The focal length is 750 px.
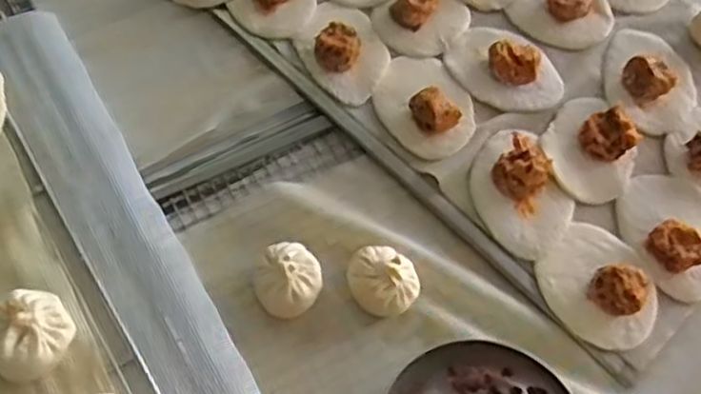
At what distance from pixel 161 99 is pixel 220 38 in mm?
86

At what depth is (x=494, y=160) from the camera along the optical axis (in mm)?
661

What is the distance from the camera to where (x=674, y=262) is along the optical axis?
611 millimetres

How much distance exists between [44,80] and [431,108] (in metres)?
0.322

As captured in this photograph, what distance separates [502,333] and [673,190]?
0.205 metres

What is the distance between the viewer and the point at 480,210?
2.102 feet

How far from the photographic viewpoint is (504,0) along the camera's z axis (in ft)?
2.472

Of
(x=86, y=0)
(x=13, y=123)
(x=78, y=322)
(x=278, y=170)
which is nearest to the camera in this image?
(x=78, y=322)

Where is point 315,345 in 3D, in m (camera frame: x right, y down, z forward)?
(-0.027, 0.117, 0.590)

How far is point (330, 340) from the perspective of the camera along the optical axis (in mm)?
593

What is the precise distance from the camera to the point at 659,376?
0.597 m

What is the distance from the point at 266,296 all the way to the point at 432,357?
0.135 m

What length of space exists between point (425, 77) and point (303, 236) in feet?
0.632

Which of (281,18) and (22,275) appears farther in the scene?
(281,18)

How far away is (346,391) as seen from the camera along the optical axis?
575 millimetres

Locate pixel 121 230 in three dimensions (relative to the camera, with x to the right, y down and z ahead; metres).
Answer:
(-0.166, 0.025, 0.545)

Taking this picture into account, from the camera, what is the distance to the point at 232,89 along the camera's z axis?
696 millimetres

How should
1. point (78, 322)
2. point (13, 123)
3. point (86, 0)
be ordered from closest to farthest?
point (78, 322) → point (13, 123) → point (86, 0)

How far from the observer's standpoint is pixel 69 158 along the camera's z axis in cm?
56.9

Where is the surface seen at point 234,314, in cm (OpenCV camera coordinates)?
(-9.2, 9.3, 59.4)

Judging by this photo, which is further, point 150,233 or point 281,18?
point 281,18

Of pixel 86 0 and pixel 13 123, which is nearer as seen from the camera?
pixel 13 123

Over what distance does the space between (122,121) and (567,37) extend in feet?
1.401
